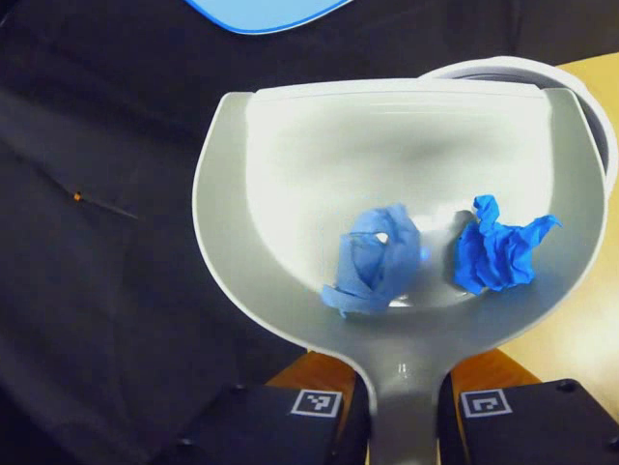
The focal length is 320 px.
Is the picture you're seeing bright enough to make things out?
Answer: Yes, bright enough.
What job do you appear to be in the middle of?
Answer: Carrying crumpled scraps in a dustpan, perhaps to empty it.
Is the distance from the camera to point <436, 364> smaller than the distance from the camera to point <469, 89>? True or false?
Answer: true
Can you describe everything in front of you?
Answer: My gripper is holding a pale grey dustpan with two crumpled blue pieces in it, one lighter and one brighter. Behind it are dark fabric, a round white container and a pale yellowish surface. Part of a light blue object shows at the top edge.
